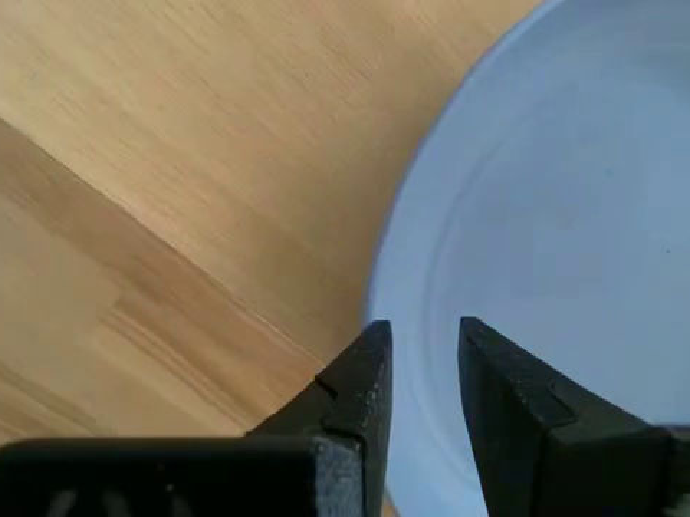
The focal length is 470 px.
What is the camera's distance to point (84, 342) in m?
0.287

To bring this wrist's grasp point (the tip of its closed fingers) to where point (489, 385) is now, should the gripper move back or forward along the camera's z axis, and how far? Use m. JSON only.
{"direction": "back", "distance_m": 0.029}

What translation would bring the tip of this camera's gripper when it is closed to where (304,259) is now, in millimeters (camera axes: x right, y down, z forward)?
(-44, -18, 186)

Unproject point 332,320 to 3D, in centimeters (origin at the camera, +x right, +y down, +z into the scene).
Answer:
(-0.7, 4.1, 30.4)

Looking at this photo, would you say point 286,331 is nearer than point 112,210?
No

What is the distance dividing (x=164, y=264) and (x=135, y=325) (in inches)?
1.61

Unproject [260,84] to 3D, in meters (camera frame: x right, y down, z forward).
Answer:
(-0.048, -0.100, 0.272)

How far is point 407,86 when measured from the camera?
0.282 metres

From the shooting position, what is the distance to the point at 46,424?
0.293m

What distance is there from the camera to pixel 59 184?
26.9 cm

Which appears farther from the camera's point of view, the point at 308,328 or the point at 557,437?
the point at 308,328

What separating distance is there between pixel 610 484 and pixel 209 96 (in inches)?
10.73

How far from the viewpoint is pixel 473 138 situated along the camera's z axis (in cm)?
14.1

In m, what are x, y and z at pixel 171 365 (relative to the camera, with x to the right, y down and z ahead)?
(-0.106, 0.066, 0.296)

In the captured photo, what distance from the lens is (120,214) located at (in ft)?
0.905

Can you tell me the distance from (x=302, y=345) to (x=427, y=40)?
20.5cm

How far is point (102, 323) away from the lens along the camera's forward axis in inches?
11.26

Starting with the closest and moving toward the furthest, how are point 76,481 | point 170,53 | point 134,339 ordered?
point 76,481 → point 170,53 → point 134,339

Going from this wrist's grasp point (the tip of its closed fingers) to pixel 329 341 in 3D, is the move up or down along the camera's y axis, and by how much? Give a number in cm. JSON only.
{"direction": "down", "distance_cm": 3.5}

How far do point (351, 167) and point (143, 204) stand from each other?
4.83 inches

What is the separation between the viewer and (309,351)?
306mm

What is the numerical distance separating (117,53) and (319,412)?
26.5 cm

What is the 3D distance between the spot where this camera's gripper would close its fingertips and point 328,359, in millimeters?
208

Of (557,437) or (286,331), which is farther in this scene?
(286,331)

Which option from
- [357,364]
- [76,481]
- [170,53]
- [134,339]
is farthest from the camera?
[134,339]

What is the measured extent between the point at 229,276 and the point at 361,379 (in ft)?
0.750

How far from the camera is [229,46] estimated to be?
10.49 inches
